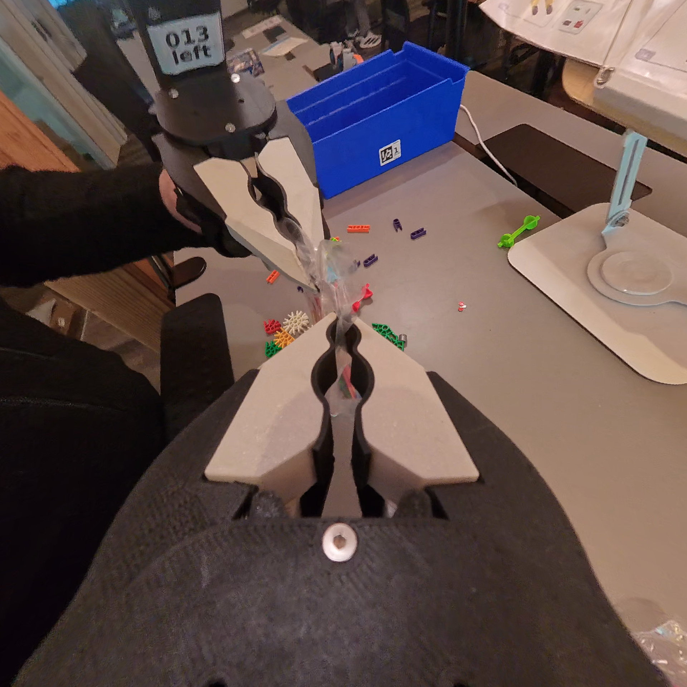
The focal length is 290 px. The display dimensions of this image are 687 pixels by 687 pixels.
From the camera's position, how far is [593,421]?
0.888 ft

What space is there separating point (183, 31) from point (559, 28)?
34.1cm

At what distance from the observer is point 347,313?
12.5 cm

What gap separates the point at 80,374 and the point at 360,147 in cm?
50.2

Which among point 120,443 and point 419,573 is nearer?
point 419,573

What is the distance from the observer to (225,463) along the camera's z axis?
6.6cm

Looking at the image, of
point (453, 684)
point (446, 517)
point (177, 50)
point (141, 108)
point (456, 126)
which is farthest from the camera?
point (141, 108)

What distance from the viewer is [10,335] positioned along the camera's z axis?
23.6 centimetres

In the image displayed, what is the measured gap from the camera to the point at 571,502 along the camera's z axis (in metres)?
0.245

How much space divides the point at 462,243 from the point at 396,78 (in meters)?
0.447

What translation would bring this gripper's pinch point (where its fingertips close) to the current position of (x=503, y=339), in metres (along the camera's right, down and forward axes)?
(0.183, 0.010, 0.178)

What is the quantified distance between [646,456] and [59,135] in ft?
16.103

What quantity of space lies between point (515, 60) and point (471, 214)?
3.056 m

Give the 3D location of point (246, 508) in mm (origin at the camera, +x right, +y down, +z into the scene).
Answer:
(-20, 34, 59)

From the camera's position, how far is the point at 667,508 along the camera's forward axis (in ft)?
0.753

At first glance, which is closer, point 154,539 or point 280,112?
point 154,539

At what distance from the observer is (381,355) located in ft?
0.335

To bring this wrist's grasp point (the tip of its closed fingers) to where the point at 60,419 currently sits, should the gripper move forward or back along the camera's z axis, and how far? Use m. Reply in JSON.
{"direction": "forward", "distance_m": 0.084}

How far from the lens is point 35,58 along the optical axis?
9.954 ft

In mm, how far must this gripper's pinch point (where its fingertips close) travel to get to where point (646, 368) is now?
320

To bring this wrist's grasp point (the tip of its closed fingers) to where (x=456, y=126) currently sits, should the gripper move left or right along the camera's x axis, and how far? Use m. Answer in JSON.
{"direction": "right", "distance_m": 0.219}

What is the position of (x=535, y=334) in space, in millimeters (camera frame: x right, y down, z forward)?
(217, -11, 325)

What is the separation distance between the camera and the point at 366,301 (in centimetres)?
40.5

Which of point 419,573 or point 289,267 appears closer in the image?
point 419,573

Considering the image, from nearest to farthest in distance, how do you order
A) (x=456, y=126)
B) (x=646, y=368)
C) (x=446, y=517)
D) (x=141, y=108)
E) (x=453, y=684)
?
(x=453, y=684) < (x=446, y=517) < (x=646, y=368) < (x=456, y=126) < (x=141, y=108)

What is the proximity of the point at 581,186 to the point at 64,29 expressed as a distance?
6.703 meters

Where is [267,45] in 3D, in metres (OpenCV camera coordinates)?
(-0.471, -1.841, 1.784)
